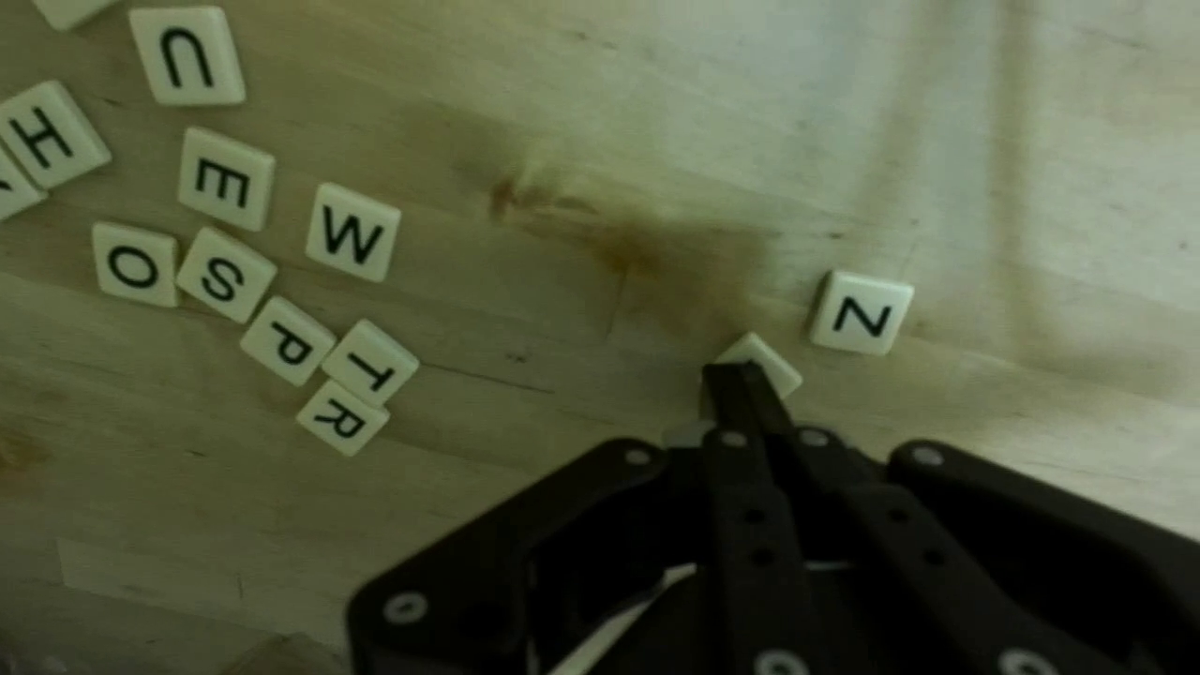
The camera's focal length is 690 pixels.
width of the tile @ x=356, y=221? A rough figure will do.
Approx. 0.02 meters.
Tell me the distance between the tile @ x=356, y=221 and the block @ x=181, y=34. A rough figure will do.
Approx. 0.05 meters.
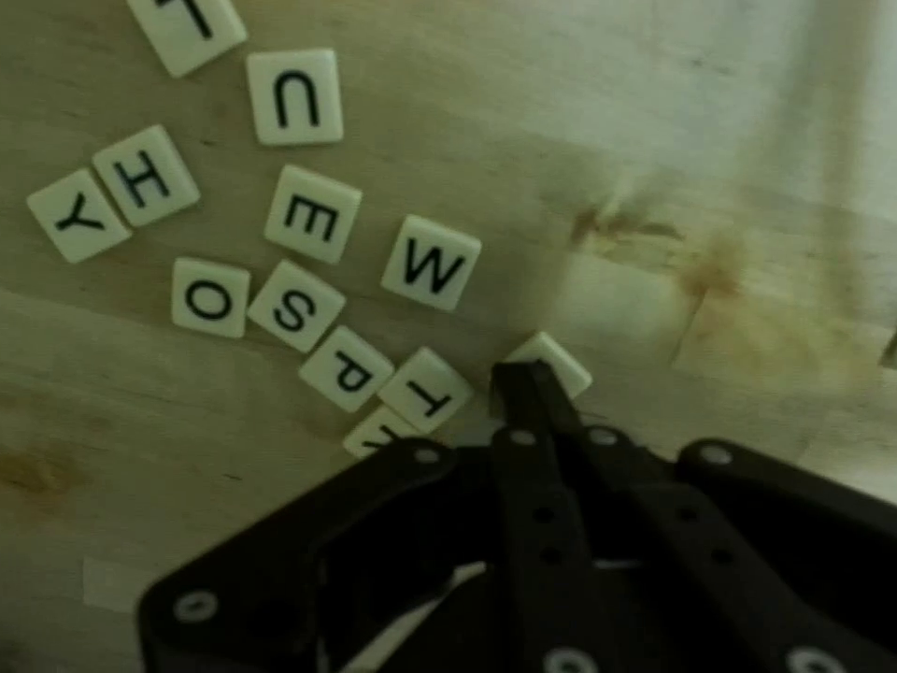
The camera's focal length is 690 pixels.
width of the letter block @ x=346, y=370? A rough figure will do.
Approx. 0.02 meters.
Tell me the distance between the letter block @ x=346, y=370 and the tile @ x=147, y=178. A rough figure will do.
Approx. 0.07 meters.
